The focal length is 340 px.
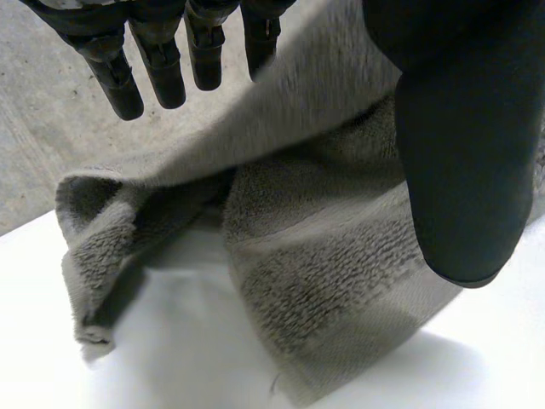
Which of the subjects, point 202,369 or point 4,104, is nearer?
point 202,369

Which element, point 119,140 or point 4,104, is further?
point 119,140

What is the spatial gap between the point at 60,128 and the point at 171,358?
0.460 m

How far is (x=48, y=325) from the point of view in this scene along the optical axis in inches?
11.37

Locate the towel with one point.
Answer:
(315,273)

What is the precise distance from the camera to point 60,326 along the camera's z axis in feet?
0.940

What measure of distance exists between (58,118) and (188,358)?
0.475m

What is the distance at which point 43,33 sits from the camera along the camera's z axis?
0.509 meters

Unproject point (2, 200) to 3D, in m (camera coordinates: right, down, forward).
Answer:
(-0.398, -0.010, 0.487)

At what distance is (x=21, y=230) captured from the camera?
475 millimetres

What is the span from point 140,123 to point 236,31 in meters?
0.338

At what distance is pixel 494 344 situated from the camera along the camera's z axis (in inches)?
8.47

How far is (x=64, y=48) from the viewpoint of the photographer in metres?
0.530

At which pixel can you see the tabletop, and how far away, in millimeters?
(163, 359), 247 millimeters

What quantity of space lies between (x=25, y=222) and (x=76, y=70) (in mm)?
258

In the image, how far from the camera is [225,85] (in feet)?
2.516

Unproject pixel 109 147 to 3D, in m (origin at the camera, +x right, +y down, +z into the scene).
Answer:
(-0.291, -0.106, 0.591)

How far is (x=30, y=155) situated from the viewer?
0.507 m

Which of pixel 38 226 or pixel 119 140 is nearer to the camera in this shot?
pixel 38 226
